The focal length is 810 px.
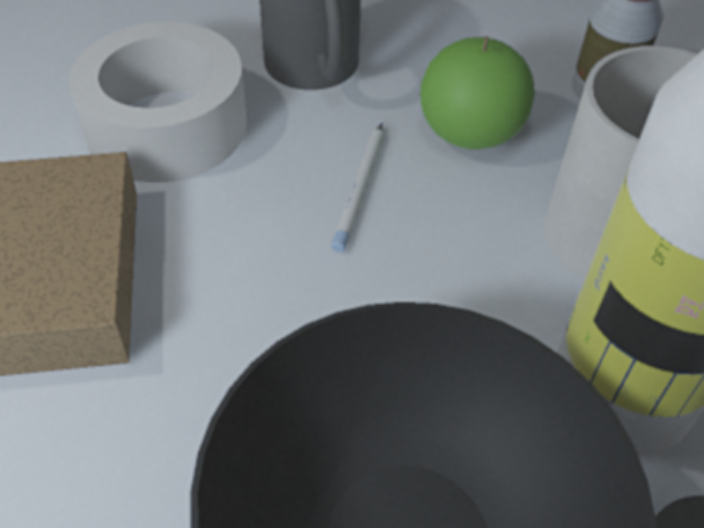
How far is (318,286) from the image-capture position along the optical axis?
48.1 centimetres

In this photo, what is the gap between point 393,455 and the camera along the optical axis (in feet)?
1.338

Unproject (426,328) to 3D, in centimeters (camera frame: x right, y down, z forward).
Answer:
(3.6, 3.1, 39.8)

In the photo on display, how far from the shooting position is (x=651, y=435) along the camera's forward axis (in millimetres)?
401

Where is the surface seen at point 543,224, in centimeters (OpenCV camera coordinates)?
(12.1, -2.6, 51.7)

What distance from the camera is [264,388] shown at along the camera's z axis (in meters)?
0.378

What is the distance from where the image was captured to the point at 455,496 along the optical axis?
0.397 m

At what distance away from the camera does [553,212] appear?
49.3 cm

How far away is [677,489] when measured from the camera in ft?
1.333

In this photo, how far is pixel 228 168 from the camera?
1.778 feet
